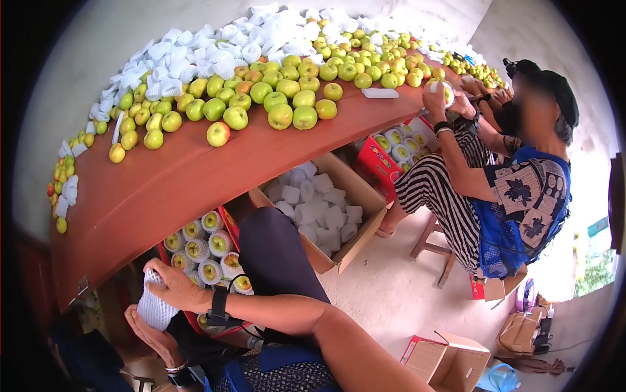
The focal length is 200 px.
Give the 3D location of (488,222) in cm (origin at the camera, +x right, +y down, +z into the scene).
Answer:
(50.5, 5.8, 43.9)

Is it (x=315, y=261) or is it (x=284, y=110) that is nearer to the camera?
(x=284, y=110)

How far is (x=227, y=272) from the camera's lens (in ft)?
1.76

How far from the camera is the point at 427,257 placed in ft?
2.85

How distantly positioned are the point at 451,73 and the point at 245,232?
61.89 inches

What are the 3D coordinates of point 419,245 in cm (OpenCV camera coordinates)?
(48.3, 20.4, 86.9)

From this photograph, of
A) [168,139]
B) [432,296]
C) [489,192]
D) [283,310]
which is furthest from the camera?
[432,296]

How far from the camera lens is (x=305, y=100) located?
495 mm

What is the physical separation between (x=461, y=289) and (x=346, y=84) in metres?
1.17

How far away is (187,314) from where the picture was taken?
0.43 m

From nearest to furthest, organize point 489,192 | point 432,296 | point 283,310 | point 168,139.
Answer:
point 283,310, point 489,192, point 168,139, point 432,296

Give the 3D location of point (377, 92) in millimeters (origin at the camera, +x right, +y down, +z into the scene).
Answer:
(203, -381, 596)

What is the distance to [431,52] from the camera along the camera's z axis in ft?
3.18

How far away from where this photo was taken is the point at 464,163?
428 millimetres

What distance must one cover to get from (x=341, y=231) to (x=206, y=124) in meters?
0.62

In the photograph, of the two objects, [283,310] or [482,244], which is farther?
[482,244]

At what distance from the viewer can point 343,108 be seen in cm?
57.8

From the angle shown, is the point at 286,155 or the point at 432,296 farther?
the point at 432,296

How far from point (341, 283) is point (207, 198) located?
2.012ft

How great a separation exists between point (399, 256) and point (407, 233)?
11.8cm

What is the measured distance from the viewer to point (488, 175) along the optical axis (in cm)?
36.1

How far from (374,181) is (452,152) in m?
0.49

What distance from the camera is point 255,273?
356 millimetres
